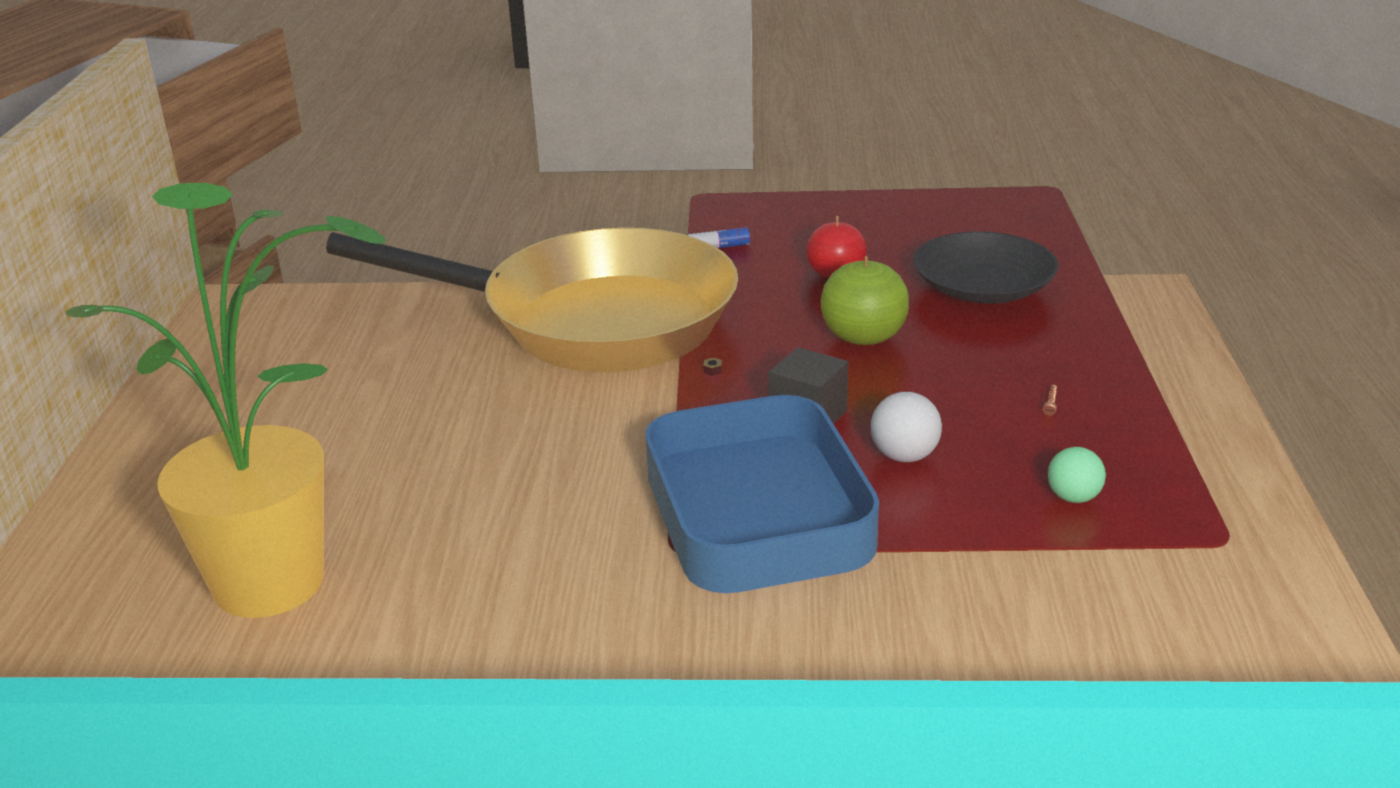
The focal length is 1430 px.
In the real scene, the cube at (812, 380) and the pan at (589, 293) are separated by 0.3 m, point to point.
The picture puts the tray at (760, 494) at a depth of 1.1 m.
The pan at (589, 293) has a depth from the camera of 1.4 m.
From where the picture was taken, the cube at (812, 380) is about 1.2 m away.
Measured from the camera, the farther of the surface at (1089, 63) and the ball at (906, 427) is the surface at (1089, 63).
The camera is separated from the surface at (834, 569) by 1.0 m.
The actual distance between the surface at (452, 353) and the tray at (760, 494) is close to 0.4 m.
